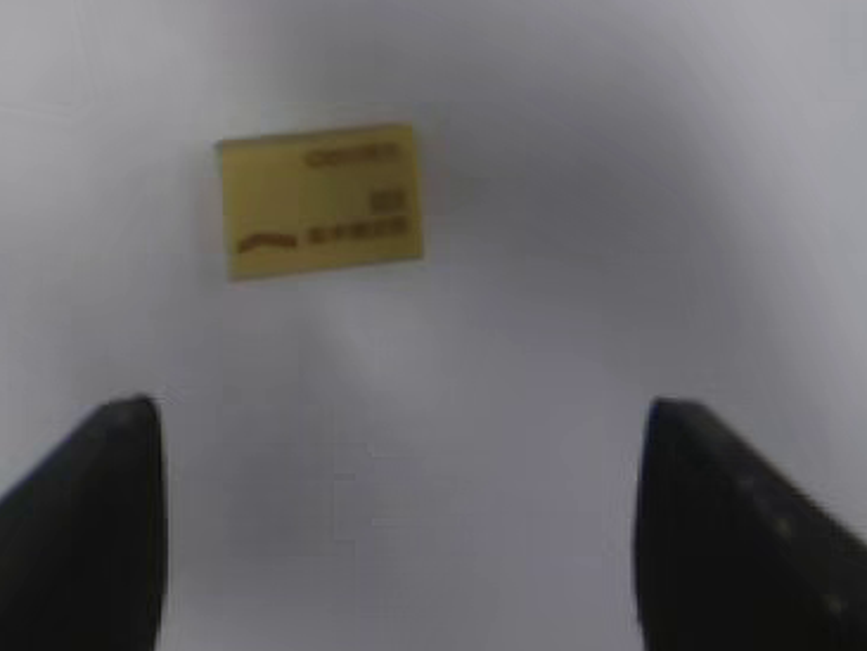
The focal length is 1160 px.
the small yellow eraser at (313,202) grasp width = 2.1 centimetres
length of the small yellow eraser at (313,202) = 3.1 centimetres
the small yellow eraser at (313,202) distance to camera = 18.3 centimetres
